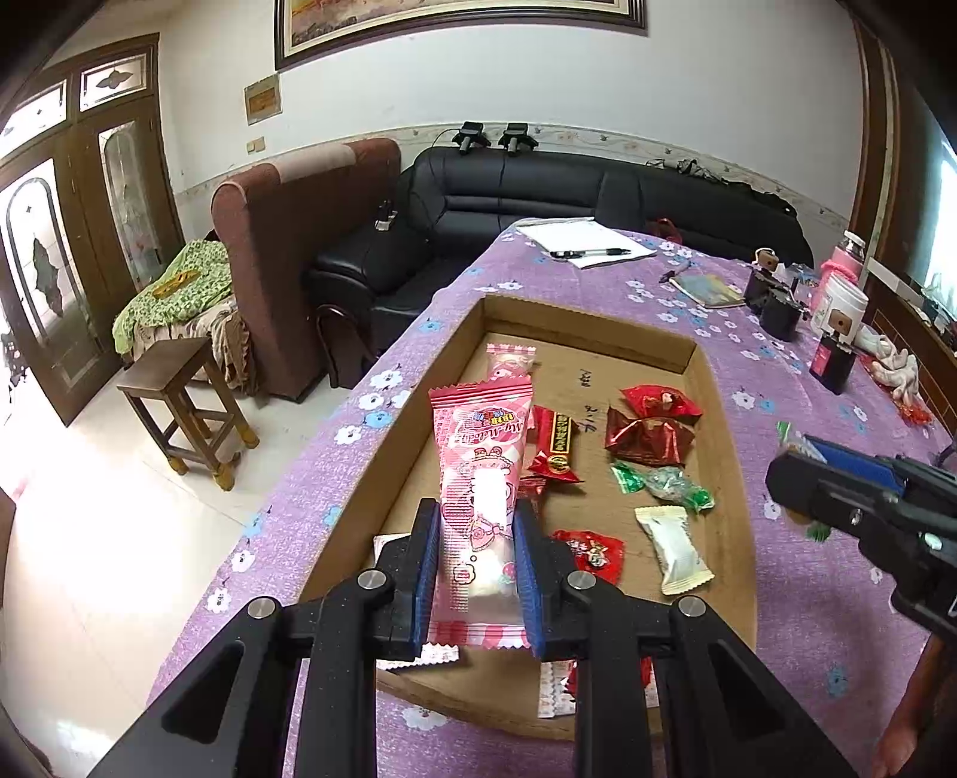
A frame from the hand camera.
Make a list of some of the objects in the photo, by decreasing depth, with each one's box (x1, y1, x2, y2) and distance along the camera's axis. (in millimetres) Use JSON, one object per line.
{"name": "black leather sofa", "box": [304, 147, 813, 362], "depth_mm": 1361}
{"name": "wooden stool", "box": [118, 338, 260, 491], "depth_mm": 825}
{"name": "white notebook", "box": [516, 220, 655, 268], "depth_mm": 535}
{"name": "cardboard box", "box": [301, 295, 757, 739], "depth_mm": 309}
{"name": "red wrapped candy", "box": [621, 385, 703, 424], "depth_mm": 246}
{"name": "red wrapped candy", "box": [529, 405, 581, 483], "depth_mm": 225}
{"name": "brown wrapped candy", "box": [605, 406, 694, 466], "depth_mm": 213}
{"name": "red wrapped candy", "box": [517, 475, 548, 522], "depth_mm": 198}
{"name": "red wrapped candy", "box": [551, 530, 624, 584], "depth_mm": 169}
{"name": "white wrapped candy", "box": [635, 506, 714, 595], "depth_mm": 156}

